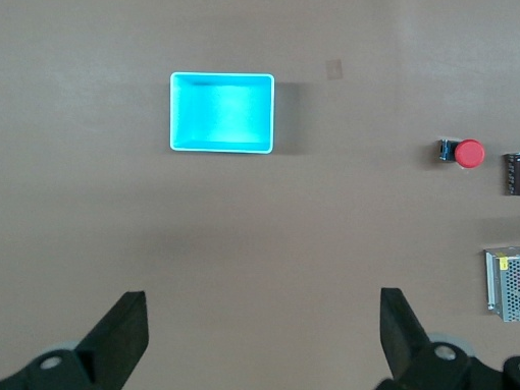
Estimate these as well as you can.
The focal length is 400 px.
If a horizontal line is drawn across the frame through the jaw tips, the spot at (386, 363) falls below it.
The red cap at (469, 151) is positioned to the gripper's right.
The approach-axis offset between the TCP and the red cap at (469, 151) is 36.2 cm.
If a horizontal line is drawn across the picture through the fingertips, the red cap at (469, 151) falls above it.
